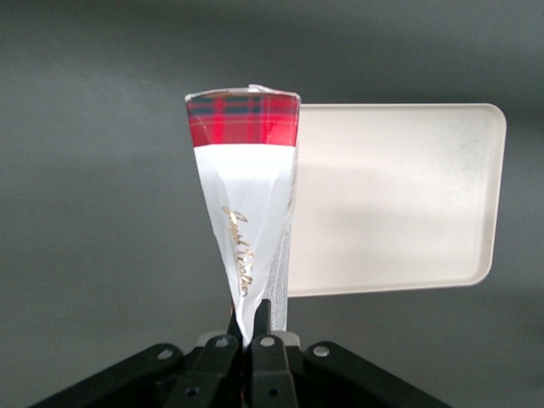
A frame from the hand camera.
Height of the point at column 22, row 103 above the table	0.0cm
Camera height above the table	44.5cm
